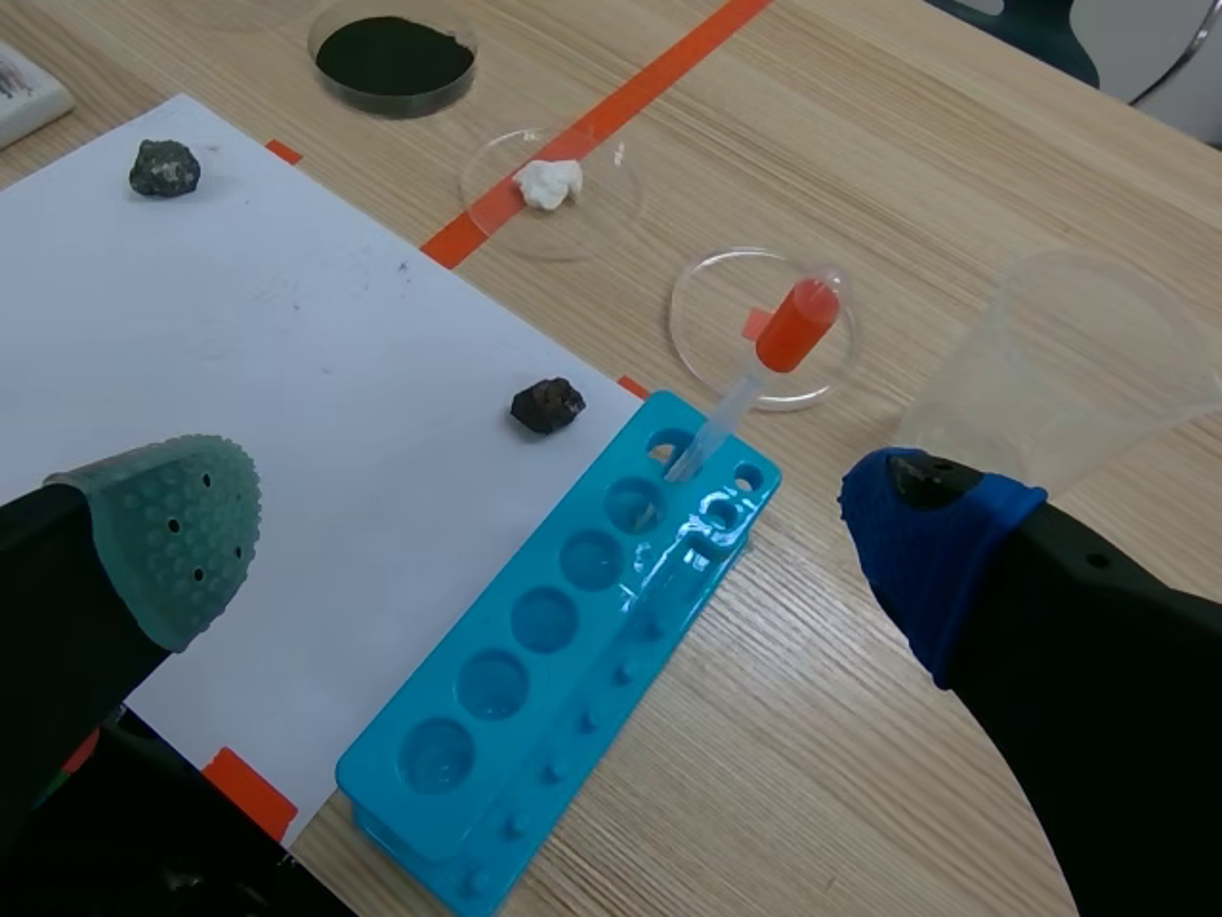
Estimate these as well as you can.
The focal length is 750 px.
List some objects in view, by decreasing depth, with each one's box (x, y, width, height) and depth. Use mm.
clear petri dish: [307, 0, 170, 118], 396 mm
dark green powder dish: [315, 17, 160, 80], 396 mm
clear petri dish: [460, 128, 183, 132], 372 mm
white cotton ball: [514, 160, 68, 50], 356 mm
clear petri dish: [668, 246, 191, 165], 352 mm
dark rock: [130, 139, 70, 60], 332 mm
white paper sheet: [0, 97, 636, 745], 301 mm
clear plastic cup: [897, 250, 325, 243], 295 mm
dark rock: [510, 378, 76, 58], 294 mm
blue test tube rack: [336, 392, 445, 525], 184 mm
red-capped plastic pipette: [664, 277, 176, 204], 160 mm

